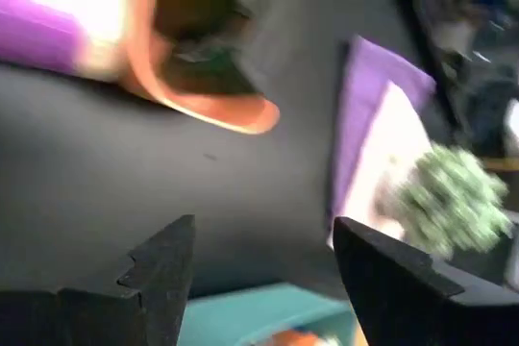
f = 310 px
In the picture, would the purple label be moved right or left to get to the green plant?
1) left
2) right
2
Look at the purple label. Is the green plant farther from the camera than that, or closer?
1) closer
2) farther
2
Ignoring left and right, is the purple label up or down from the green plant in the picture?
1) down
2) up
2
